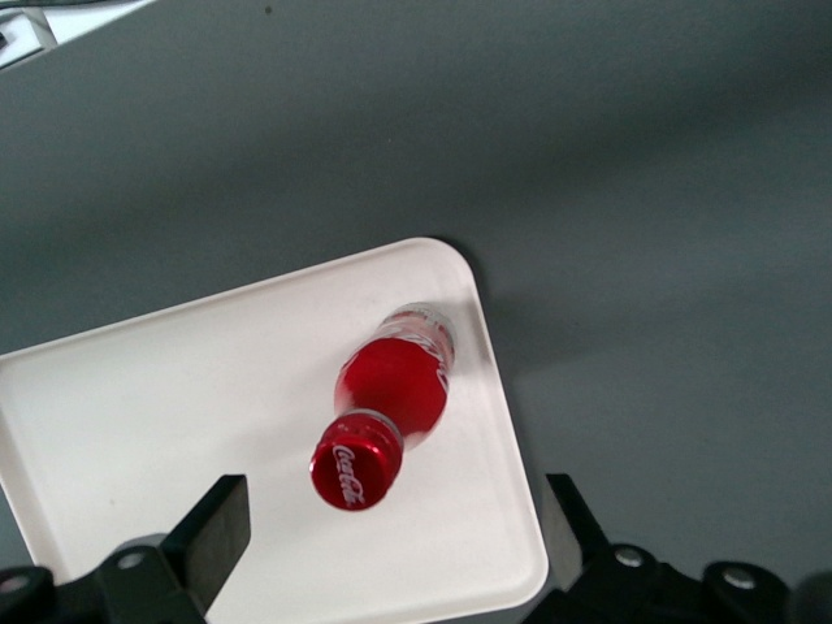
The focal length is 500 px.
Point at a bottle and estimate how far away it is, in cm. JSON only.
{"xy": [391, 386], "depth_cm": 20.6}
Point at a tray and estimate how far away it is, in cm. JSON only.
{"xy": [125, 416], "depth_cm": 35.3}
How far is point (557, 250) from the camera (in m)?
0.31
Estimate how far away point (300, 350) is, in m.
0.34
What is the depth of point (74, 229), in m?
0.33
